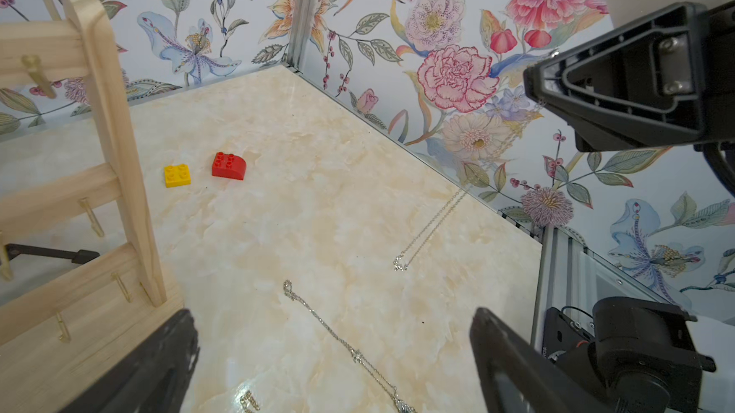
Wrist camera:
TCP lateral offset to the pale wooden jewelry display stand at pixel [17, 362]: Left 27 centimetres
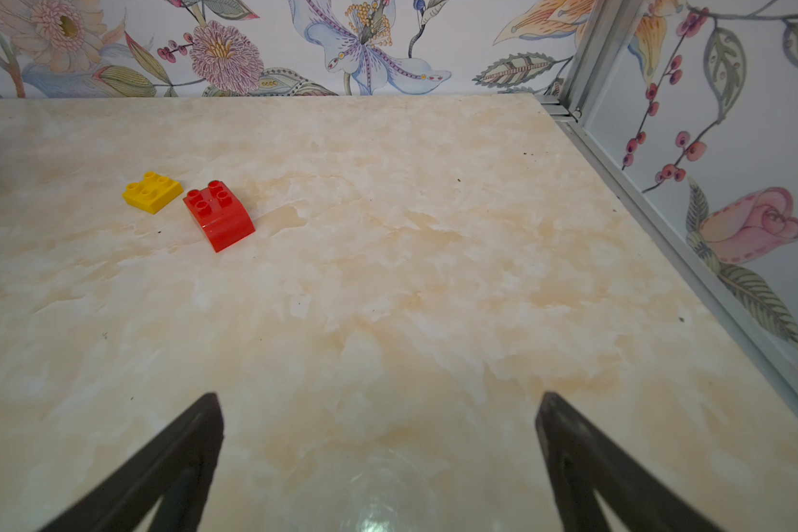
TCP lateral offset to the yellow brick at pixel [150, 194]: Left 19 centimetres
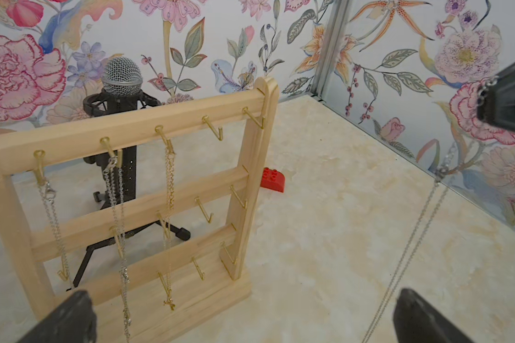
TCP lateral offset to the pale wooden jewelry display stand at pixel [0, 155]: Left 15 centimetres
